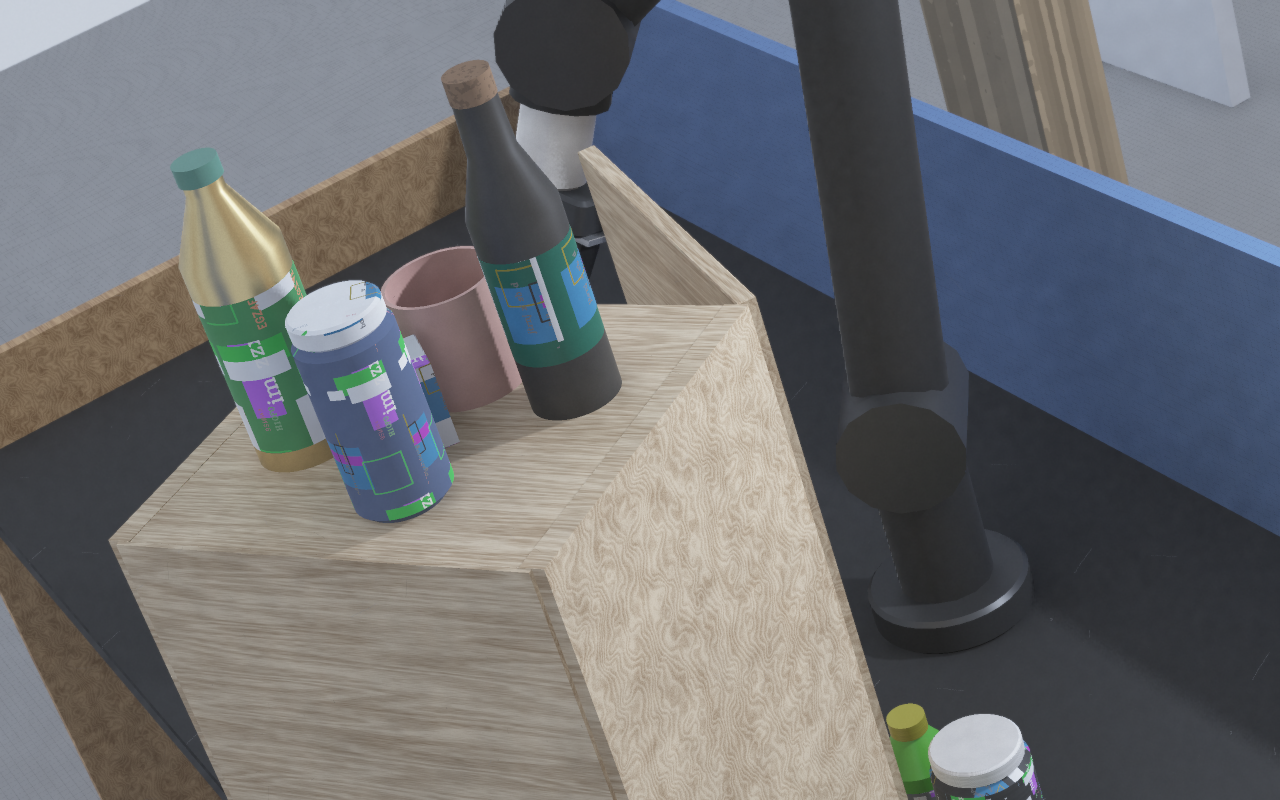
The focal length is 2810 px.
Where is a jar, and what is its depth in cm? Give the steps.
Position in the image: (982, 761)
Endpoints: (928, 757), (1031, 757)
Size in pixels = 1031 - 928 = 103 px
Actual size ≈ 7.6 cm
Depth = focal length × actual size / size in pixels = 2810 × 7.6 / 103 = 207.3 cm
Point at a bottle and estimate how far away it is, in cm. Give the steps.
Position in the image: (247, 311)
Endpoints: (190, 152), (317, 464)
Size in pixels = √((317 - 190)² + (464 - 152)²) = 337 px
Actual size ≈ 21.7 cm
Depth = focal length × actual size / size in pixels = 2810 × 21.7 / 337 = 180.9 cm
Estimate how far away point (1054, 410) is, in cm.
268.9
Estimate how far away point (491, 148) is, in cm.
167.7
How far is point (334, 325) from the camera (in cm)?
164.0
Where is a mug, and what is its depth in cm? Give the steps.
Position in the image: (454, 326)
Endpoints: (422, 256), (476, 407)
Size in pixels = √((476 - 422)² + (407 - 256)²) = 160 px
Actual size ≈ 10.9 cm
Depth = focal length × actual size / size in pixels = 2810 × 10.9 / 160 = 191.4 cm
